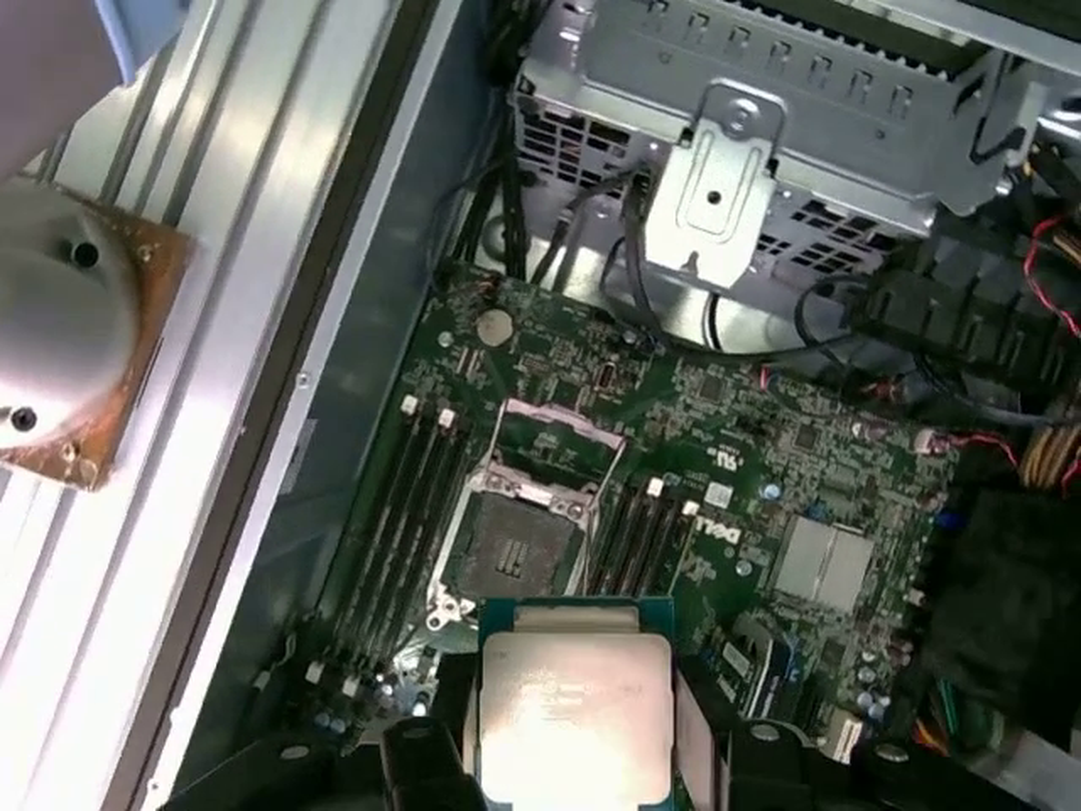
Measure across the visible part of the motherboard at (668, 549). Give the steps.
Real size ≈ 30.5 cm
Endpoints: (368, 455), (903, 624)
Size in the image = √((903 - 368)² + (624 - 455)²) = 561 px
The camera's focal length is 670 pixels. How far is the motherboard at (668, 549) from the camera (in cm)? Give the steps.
Depth = focal length × real size / size in the image = 670 × 30.5 / 561 = 36.4 cm
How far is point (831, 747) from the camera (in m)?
0.350
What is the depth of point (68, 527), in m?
0.383
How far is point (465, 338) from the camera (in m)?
0.367
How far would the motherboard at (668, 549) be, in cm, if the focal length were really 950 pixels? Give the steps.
Depth = focal length × real size / size in the image = 950 × 30.5 / 561 = 51.6 cm
